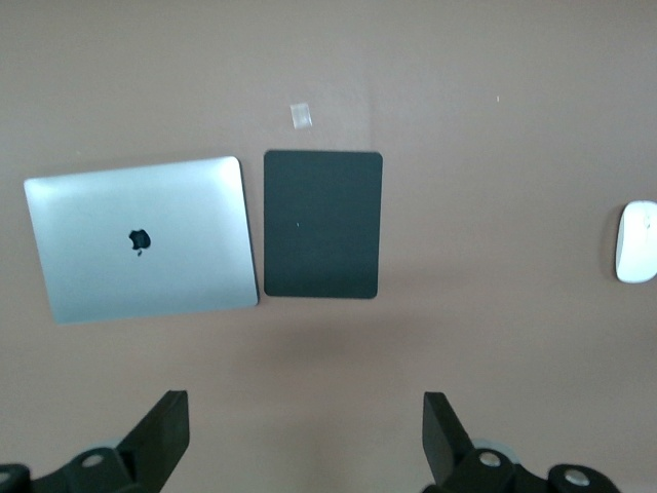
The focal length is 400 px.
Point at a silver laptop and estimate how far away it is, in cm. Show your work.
Position in the image: (149, 240)
Endpoints: (39, 253), (248, 230)
Span in pixels = √((248 − 39)² + (253 − 230)²) = 210 px
Actual span ≈ 30.6 cm
Depth = focal length × actual span / span in pixels = 400 × 30.6 / 210 = 58.3 cm
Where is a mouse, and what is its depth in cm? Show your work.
Position in the image: (638, 228)
Endpoints: (636, 200), (636, 282)
Span in pixels = 282 − 200 = 82 px
Actual span ≈ 11.5 cm
Depth = focal length × actual span / span in pixels = 400 × 11.5 / 82 = 56.1 cm
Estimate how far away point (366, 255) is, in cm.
56.5
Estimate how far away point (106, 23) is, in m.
0.521
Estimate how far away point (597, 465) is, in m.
0.612
